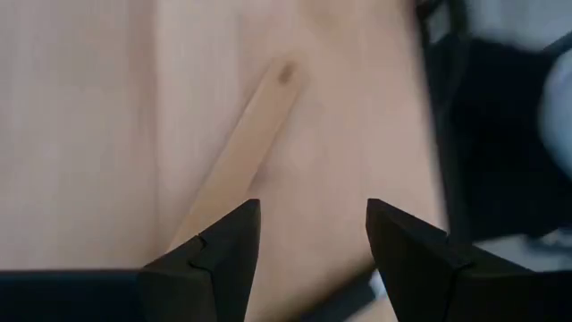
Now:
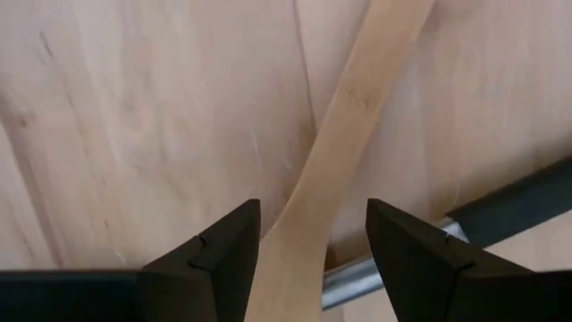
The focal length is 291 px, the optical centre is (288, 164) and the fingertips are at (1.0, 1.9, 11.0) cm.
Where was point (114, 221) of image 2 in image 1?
out of view
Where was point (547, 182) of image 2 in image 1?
[330, 306]
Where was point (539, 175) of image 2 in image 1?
[328, 299]
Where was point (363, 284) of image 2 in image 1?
out of view
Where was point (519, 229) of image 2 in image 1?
out of view
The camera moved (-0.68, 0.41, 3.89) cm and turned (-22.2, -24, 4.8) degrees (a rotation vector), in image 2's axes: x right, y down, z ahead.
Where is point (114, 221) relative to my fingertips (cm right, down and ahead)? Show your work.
Same point in image 1: out of view, so can't triangulate
Estimated depth ≈ 13.4 cm
Right of the camera = (x - centre x) × depth / focal length = (114 - 288) × 13.4 / 291 = -8.0 cm
Down from the camera = (y - centre y) × depth / focal length = (221 - 164) × 13.4 / 291 = 2.6 cm
Offset = (right, down, depth) - fingertips = (-8.0, 2.6, 13.4) - (1.0, 1.9, 11.0) = (-9.0, 0.7, 2.4) cm
Between the fingers? no
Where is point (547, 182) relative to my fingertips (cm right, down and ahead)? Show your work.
Same point in image 1: (330, 306)
Lens distortion: small
Corrected for the turn = (330, 306) rotated by (22.2, 24, -4.8) degrees = (468, 185)
Disparity in x = 468 - 547 = -79 px
Pixels from centre = 468 - 288 = 180 px
Depth = (focal length × move right - pixels from centre × move ahead) / disparity = (291 × (-0.68) - 180 × 3.89) / (-79) = (-197.88 - 700.2) / (-79) = -898.08 / (-79) = 11.4 cm
Right of the camera ≈ 10.3 cm
Down from the camera ≈ 0.8 cm
Offset = (right, down, depth) - fingertips = (10.3, 0.8, 11.4) - (1.0, 1.9, 11.0) = (9.3, -1.1, 0.4) cm
Between the fingers? no
